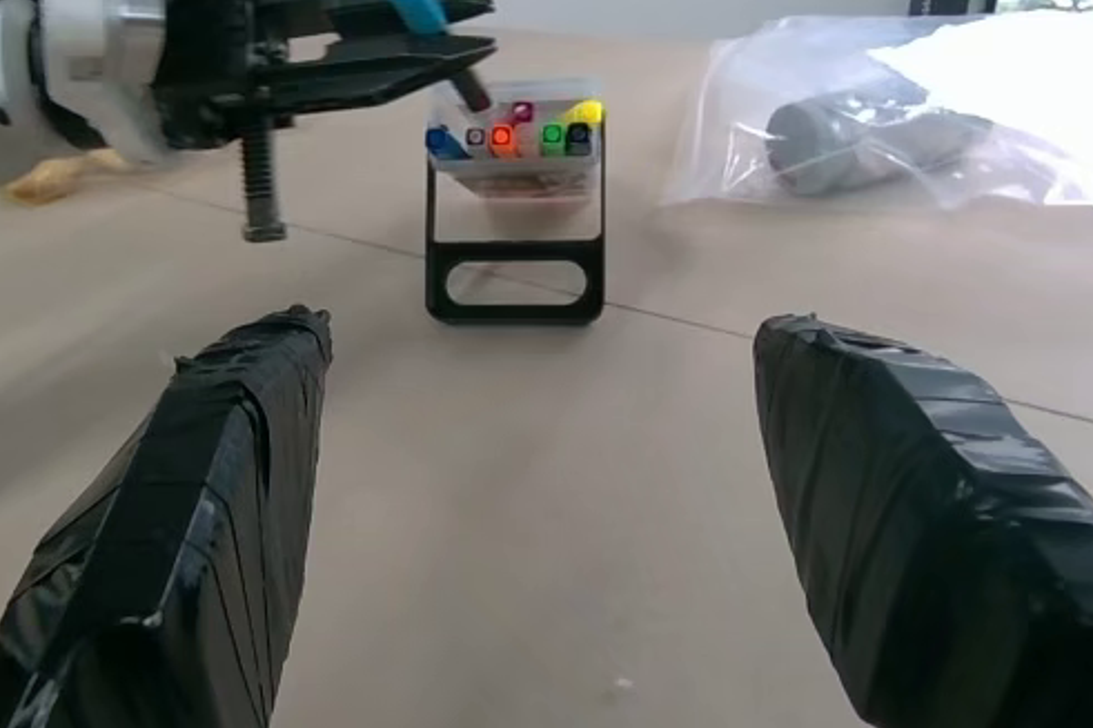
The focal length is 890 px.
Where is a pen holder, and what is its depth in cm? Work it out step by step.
Position in the image: (515, 181)
Opposite edges: (516, 83), (516, 323)
Size in pixels = 323 - 83 = 240 px
Real size ≈ 10.3 cm
Distance from the camera = focal length × real size / size in pixels = 890 × 10.3 / 240 = 38.2 cm
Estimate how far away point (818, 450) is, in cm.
8.3
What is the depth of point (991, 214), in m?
0.423
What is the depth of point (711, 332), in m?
0.365
